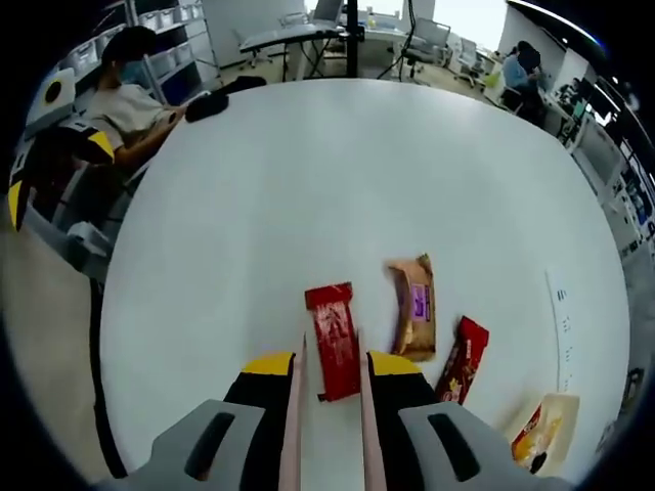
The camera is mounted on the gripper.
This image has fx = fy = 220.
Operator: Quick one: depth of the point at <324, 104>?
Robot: 29.3 centimeters
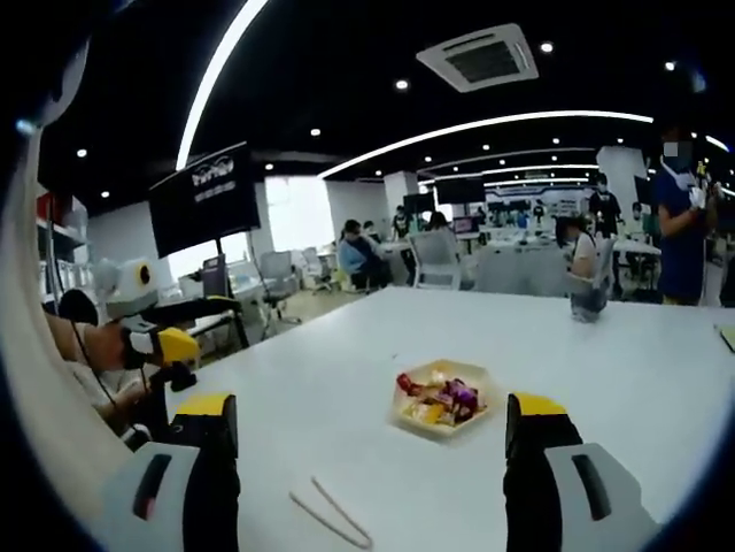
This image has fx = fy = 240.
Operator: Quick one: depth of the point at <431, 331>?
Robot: 74.4 centimeters
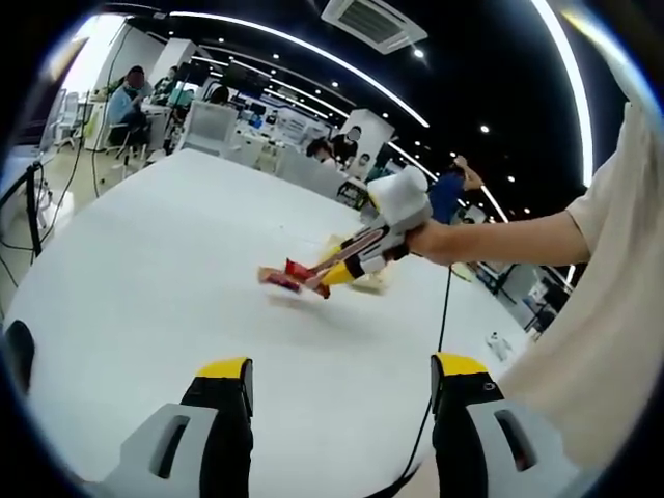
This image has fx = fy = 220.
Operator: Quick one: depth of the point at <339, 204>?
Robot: 120.4 centimeters
